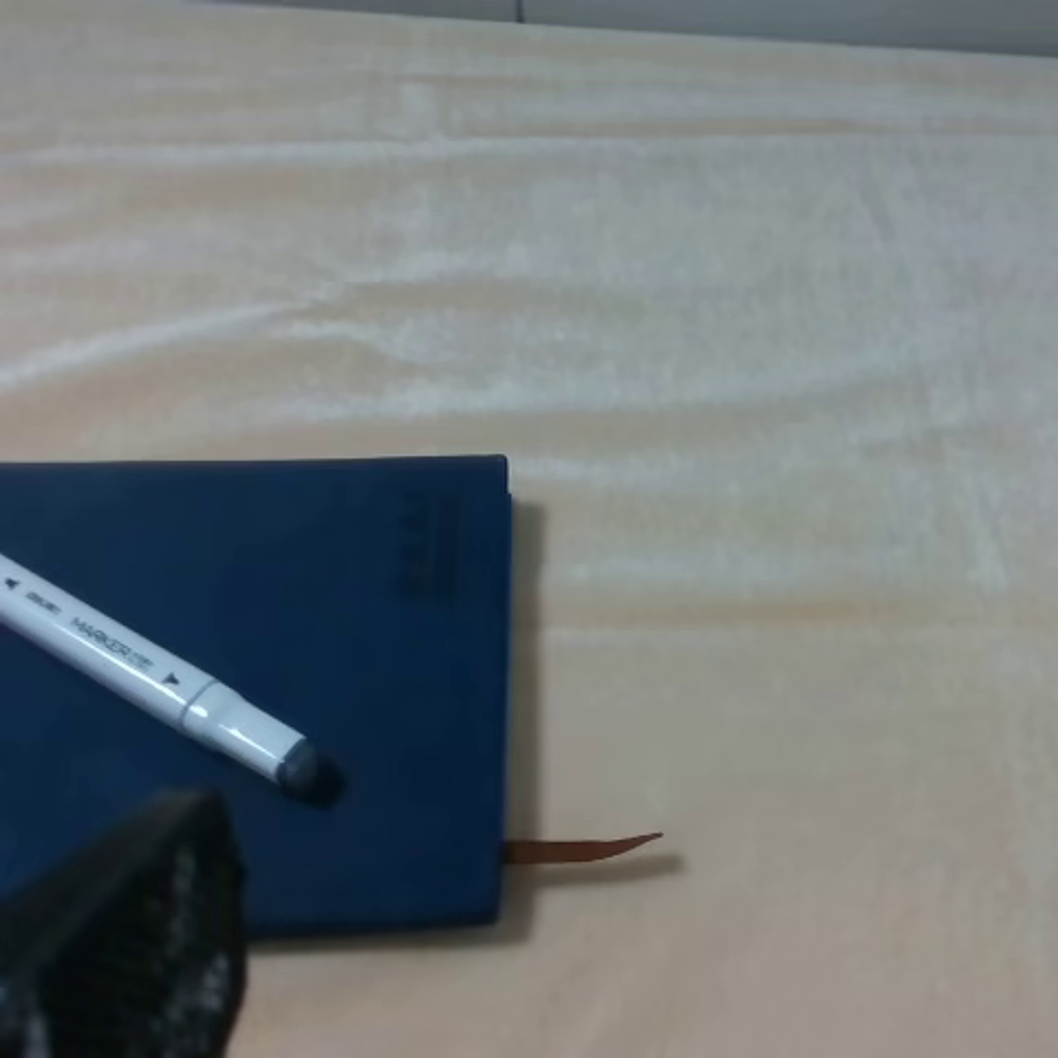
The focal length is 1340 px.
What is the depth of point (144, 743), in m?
0.372
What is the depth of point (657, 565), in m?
0.442
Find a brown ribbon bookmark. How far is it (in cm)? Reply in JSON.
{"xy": [521, 854], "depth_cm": 36.8}
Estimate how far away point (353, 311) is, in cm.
50.7
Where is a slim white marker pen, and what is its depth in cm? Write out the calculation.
Location: (164, 684)
Edge pixels: (137, 707), (168, 653)
Apparent size = √((168 - 137)² + (707 - 653)²) = 62 px
True size ≈ 1.6 cm
Depth = focal length · true size / apparent size = 1340 · 1.6 / 62 = 34.6 cm
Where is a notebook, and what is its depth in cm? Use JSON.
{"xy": [336, 589], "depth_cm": 40.8}
